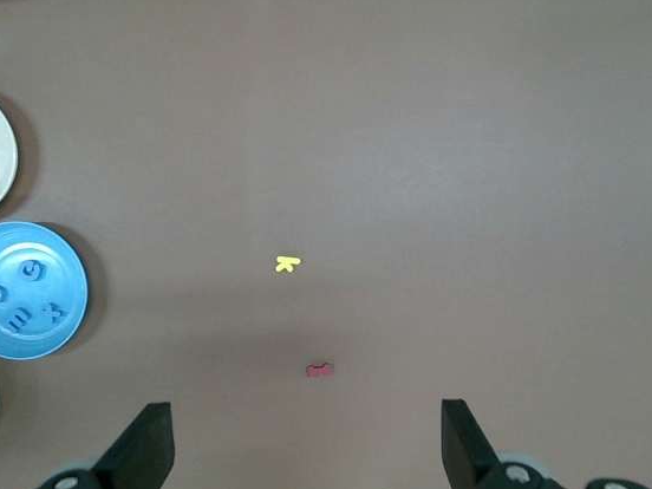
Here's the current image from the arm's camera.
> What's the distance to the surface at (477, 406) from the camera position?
About 66.1 centimeters.
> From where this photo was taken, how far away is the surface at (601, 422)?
65.4 centimeters, roughly.
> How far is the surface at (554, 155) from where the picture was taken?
Around 63.6 centimeters.
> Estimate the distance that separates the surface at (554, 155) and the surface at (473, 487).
Roughly 62.7 centimeters.
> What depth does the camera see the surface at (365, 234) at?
The surface at (365, 234) sits about 65.4 centimeters away.
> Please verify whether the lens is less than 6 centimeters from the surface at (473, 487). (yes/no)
no
